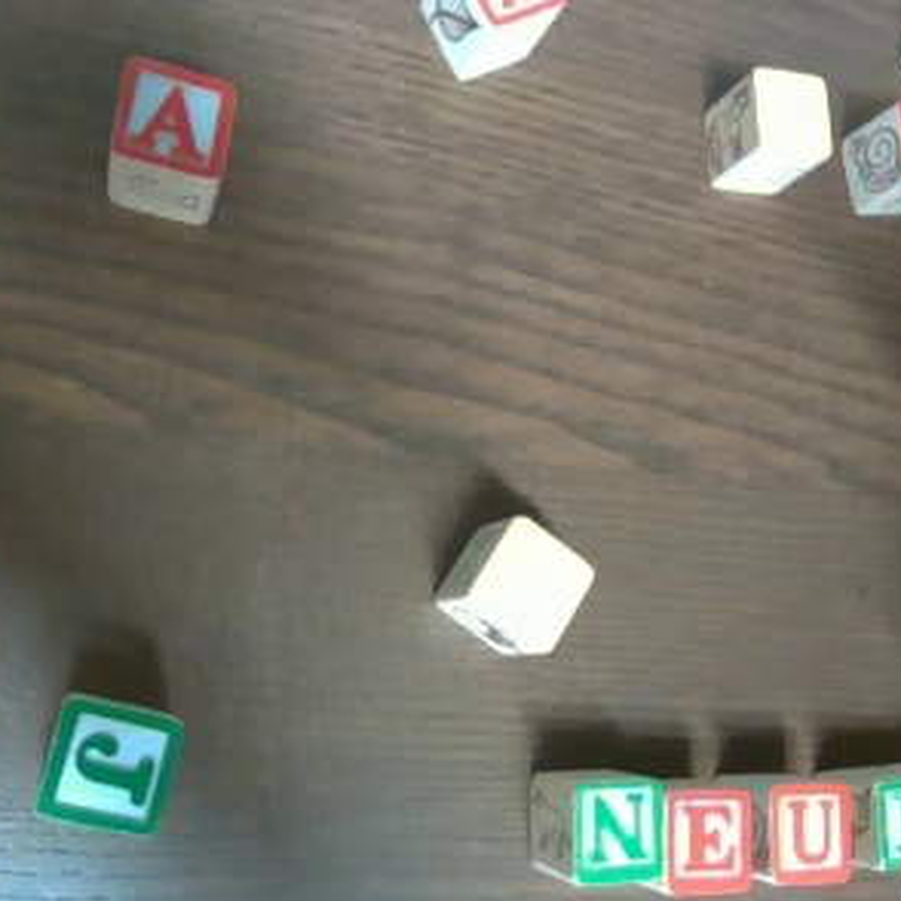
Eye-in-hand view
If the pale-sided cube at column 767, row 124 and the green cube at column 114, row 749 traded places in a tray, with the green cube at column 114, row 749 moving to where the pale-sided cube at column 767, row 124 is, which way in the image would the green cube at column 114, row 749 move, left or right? Right.
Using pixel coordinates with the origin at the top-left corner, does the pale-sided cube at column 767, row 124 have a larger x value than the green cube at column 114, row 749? Yes.
